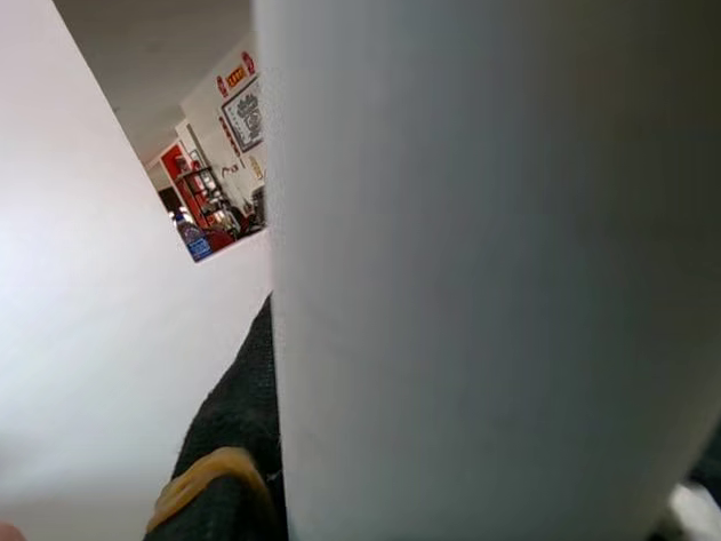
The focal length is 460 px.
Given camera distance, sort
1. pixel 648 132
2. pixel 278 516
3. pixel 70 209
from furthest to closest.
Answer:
pixel 70 209
pixel 278 516
pixel 648 132

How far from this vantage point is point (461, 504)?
0.067 m

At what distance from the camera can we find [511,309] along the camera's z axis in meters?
0.056

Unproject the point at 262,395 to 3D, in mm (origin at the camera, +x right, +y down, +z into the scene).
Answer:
(-16, 20, 75)

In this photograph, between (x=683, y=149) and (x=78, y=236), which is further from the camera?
(x=78, y=236)

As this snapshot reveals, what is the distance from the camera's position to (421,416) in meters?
0.062

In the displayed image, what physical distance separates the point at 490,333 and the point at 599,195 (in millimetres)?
20

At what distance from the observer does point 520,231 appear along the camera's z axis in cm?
5.2

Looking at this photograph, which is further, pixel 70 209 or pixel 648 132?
pixel 70 209

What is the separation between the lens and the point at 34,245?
83.5 cm

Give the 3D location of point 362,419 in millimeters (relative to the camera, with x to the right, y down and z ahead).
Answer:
(0, 21, 64)

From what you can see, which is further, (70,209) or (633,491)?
(70,209)

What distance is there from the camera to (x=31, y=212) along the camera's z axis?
2.700ft

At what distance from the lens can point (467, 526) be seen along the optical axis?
0.224 feet

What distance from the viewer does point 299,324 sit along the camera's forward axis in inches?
2.58

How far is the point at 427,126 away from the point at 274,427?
0.050 meters

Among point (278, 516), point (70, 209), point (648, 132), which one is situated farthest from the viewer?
point (70, 209)

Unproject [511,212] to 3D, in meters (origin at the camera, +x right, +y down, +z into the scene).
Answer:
(0.017, -0.007, 0.052)

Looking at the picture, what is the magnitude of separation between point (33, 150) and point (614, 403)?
3.265 feet

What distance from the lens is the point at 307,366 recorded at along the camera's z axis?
6.6 cm

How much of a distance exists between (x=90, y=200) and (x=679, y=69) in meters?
0.998

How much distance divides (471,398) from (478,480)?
1.4 centimetres

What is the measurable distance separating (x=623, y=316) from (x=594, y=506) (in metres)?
0.031
